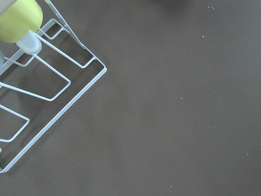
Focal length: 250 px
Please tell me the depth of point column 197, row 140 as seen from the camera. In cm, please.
36.9 cm
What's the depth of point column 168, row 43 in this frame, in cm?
40.5 cm
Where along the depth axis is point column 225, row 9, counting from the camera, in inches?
16.0 in
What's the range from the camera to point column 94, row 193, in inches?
14.5 in
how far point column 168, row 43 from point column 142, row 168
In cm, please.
20.4 cm
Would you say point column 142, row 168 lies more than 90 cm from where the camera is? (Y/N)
N
